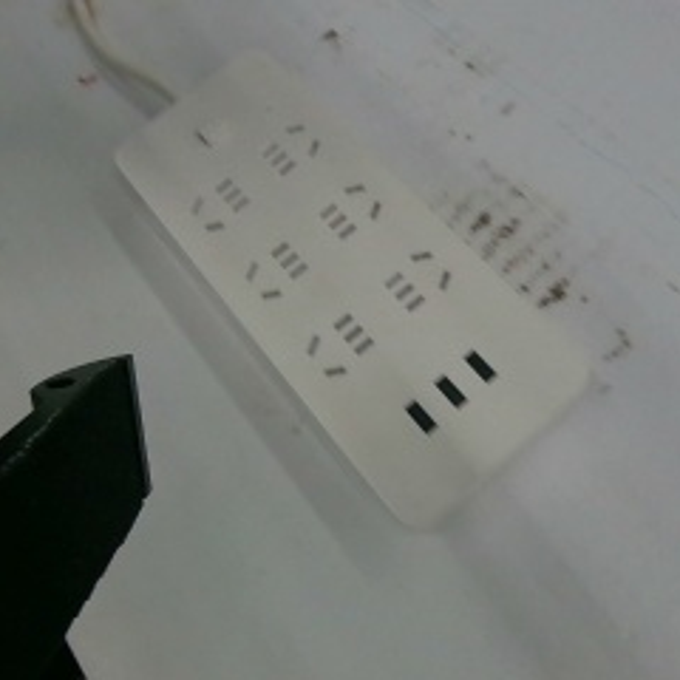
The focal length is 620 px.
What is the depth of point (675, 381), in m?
0.234
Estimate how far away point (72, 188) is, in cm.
31.1
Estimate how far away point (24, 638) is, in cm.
6.6
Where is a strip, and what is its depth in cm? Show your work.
Location: (349, 279)
Edge pixels: (261, 350), (430, 207)
Size in pixels = sqrt((430 - 261)^2 + (350 - 207)^2) = 221 px
Real size: about 8.6 cm
Depth = focal length * real size / size in pixels = 620 * 8.6 / 221 = 24.1 cm
